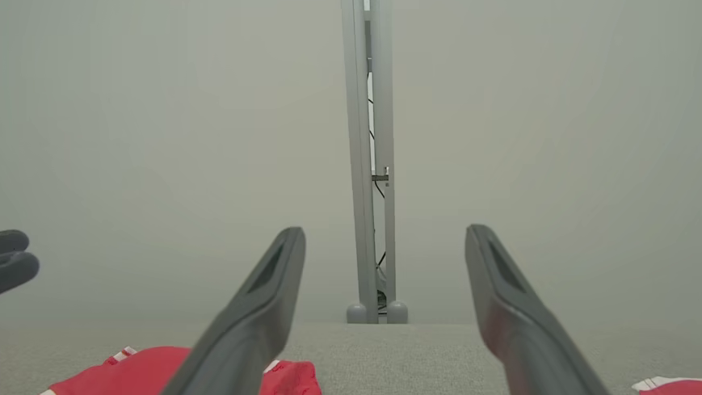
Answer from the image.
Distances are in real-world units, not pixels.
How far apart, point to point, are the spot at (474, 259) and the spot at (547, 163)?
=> Approximately 0.635 metres.
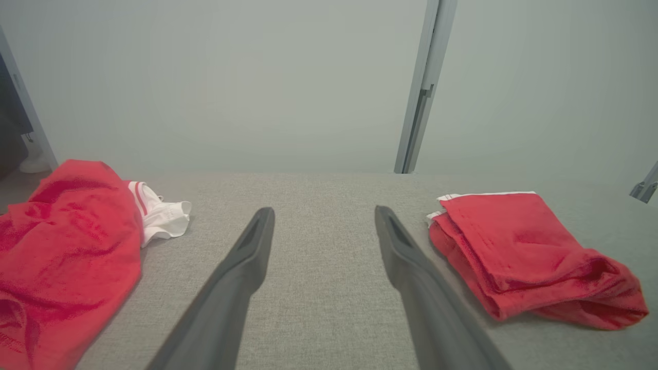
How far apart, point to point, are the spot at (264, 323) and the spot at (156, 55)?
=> Approximately 0.654 metres.
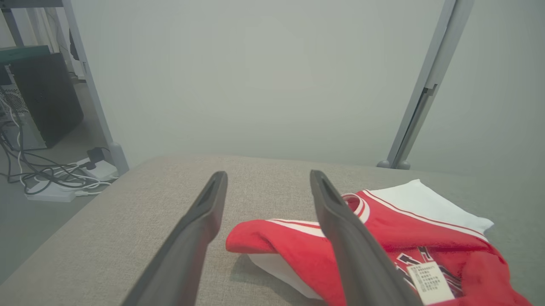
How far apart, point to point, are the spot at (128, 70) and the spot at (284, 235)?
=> Approximately 0.678 metres.
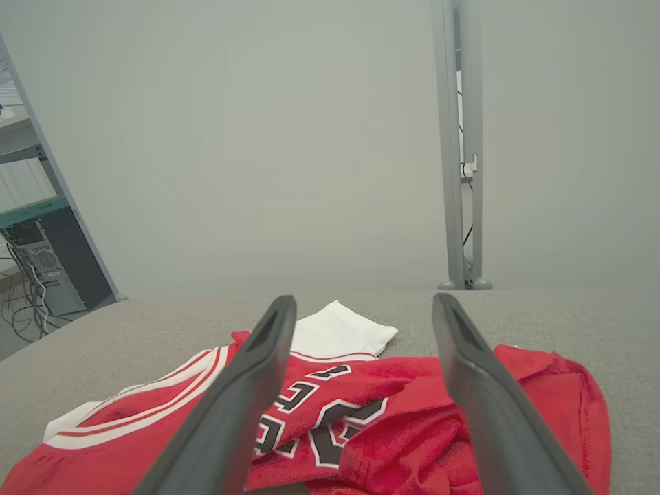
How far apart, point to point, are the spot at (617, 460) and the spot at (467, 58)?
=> Approximately 0.605 metres.
